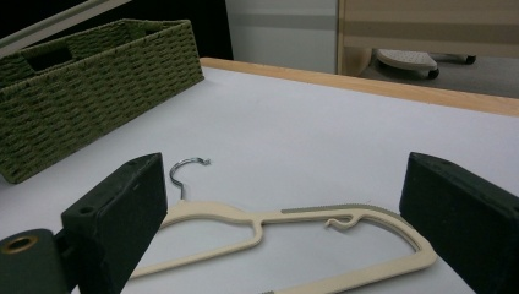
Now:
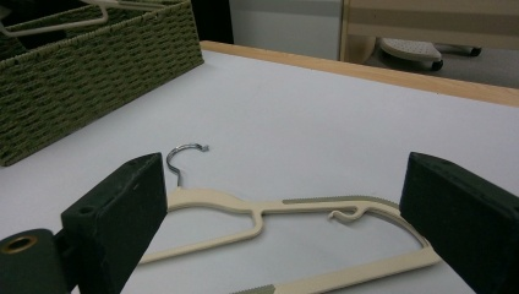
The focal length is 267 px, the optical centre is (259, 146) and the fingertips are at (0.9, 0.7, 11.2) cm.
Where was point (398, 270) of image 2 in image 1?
[393, 273]
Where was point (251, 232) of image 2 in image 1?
[251, 241]
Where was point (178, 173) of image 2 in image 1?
[181, 187]
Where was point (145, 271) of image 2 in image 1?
[148, 281]
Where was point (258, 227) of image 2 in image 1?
[258, 236]
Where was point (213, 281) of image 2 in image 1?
[215, 289]
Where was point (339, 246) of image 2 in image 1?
[336, 253]
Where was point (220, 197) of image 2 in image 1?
[222, 209]
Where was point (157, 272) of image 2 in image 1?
[161, 282]
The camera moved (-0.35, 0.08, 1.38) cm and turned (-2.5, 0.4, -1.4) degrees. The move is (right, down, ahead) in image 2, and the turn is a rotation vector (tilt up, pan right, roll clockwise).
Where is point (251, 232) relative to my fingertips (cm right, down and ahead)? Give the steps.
In image 1: (251, 241)
Lens distortion: small
Corrected for the turn = (251, 241) rotated by (2.5, -0.4, 1.4) degrees = (247, 228)
Shift in x = 247 − 251 = -4 px, too small to triangulate
Estimated depth ≈ 23.1 cm
Right of the camera = (x − centre x) × depth / focal length = (251 − 259) × 23.1 / 267 = -0.7 cm
Down from the camera = (y − centre y) × depth / focal length = (232 − 146) × 23.1 / 267 = 7.4 cm
From the fingertips = (right, down, depth) − fingertips = (-0.7, 7.4, 23.1) − (0.9, 0.7, 11.2) = (-1.6, 6.7, 11.9) cm
Between the fingers? no
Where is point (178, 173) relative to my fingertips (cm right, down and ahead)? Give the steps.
In image 1: (181, 187)
Lens distortion: small
Corrected for the turn = (181, 187) rotated by (2.5, -0.4, 1.4) degrees = (179, 173)
Shift in x = 179 − 178 = 1 px, too small to triangulate
Estimated depth ≈ 30.3 cm
Right of the camera = (x − centre x) × depth / focal length = (178 − 259) × 30.3 / 267 = -9.2 cm
Down from the camera = (y − centre y) × depth / focal length = (173 − 146) × 30.3 / 267 = 3.1 cm
From the fingertips = (right, down, depth) − fingertips = (-9.2, 3.1, 30.3) − (0.9, 0.7, 11.2) = (-10.1, 2.4, 19.1) cm
Between the fingers? no
